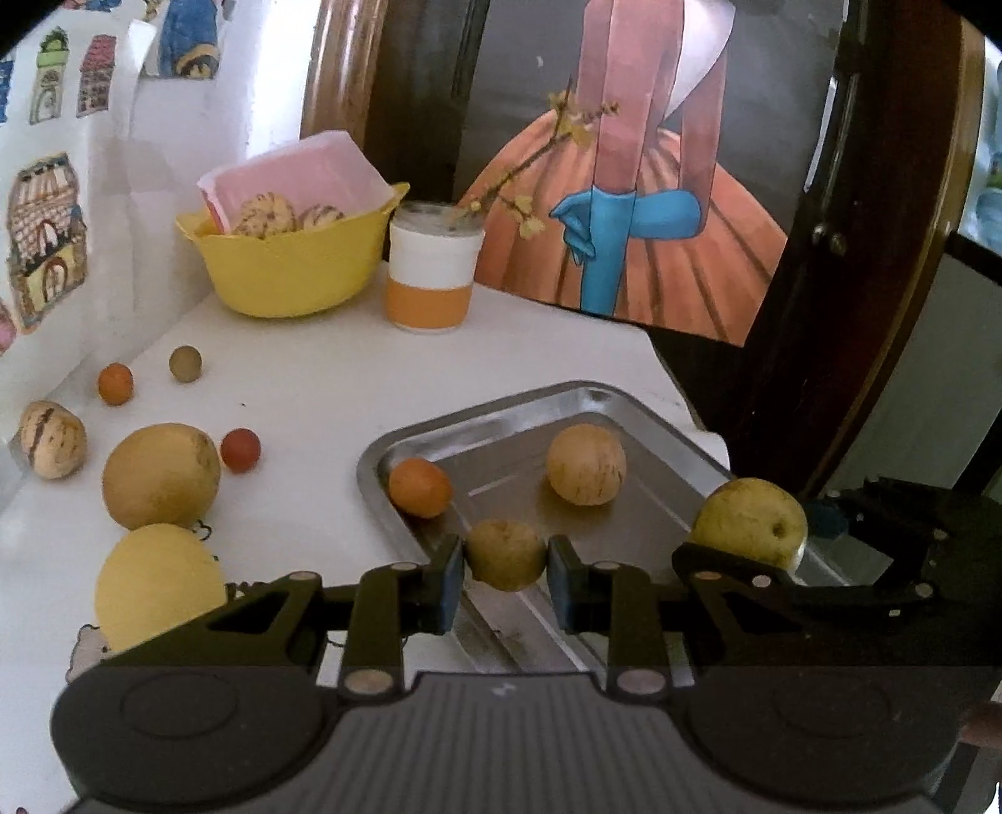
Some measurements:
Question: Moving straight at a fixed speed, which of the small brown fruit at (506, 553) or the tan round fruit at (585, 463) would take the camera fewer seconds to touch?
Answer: the small brown fruit

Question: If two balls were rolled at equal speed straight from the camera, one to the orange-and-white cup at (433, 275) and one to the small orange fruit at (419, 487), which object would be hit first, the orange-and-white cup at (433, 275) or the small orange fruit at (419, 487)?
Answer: the small orange fruit

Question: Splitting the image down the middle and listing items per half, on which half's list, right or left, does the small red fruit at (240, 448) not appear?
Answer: right

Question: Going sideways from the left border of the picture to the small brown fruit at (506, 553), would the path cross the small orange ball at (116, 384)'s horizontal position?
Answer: yes

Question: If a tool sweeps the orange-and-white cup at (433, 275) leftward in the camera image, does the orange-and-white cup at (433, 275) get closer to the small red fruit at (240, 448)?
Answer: yes

